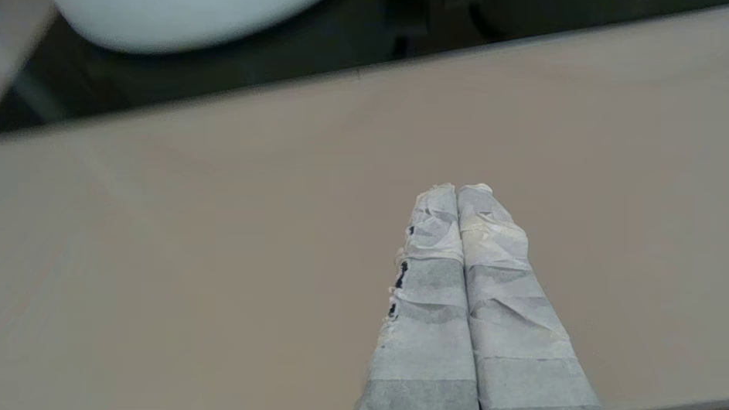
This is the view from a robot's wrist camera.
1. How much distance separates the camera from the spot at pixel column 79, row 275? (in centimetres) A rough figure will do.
About 32 cm.
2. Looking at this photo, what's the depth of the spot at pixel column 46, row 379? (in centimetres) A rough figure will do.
About 28 cm.
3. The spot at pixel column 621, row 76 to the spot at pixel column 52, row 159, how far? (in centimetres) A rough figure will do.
About 42 cm.
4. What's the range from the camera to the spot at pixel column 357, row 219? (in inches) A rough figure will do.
About 12 in.
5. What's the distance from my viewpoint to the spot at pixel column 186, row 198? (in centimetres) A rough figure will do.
About 34 cm.
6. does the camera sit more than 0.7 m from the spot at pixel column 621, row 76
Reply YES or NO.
NO.
